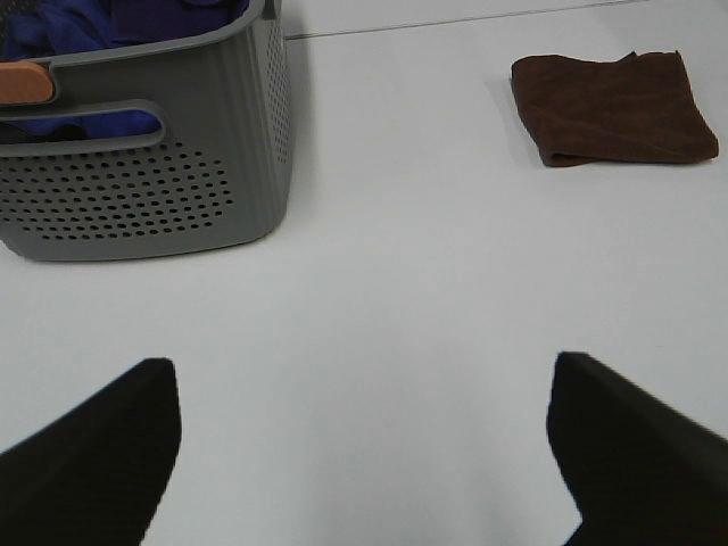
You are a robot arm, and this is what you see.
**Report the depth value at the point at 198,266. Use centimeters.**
Somewhere near 46.3 cm.

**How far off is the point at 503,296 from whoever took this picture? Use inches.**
I'd say 17.1 in.

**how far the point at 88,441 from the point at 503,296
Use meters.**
They're about 0.382 m apart.

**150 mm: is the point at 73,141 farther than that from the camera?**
yep

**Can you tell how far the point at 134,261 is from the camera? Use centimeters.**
Roughly 46.9 cm.

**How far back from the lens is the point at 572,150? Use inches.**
Maybe 20.9 in.

